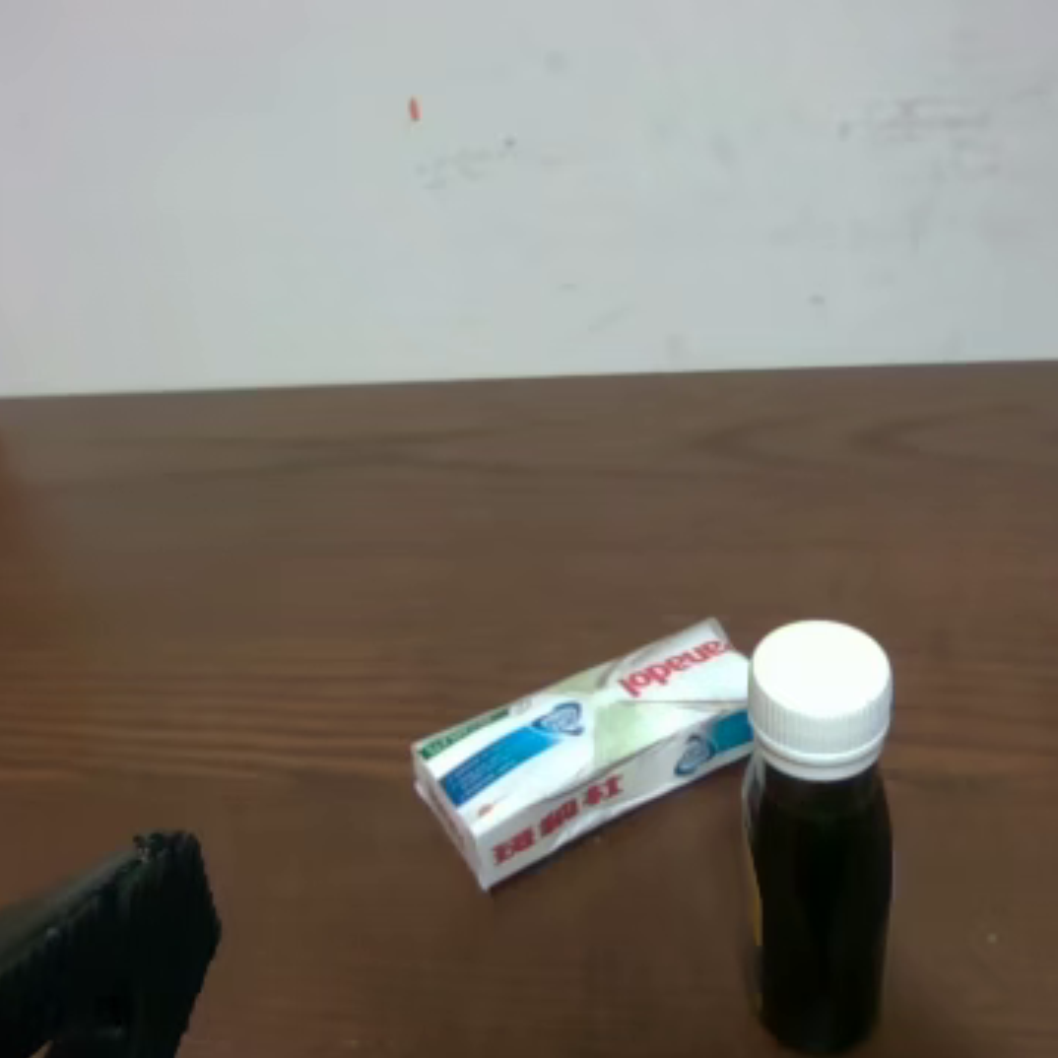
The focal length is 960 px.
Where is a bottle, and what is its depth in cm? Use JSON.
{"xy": [817, 823], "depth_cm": 20.0}
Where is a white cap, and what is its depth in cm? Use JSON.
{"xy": [823, 669], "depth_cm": 19.7}
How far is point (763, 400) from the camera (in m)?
0.577
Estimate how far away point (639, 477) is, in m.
0.509
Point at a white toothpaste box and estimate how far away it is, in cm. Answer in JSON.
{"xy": [554, 763], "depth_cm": 28.9}
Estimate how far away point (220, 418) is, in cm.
62.2
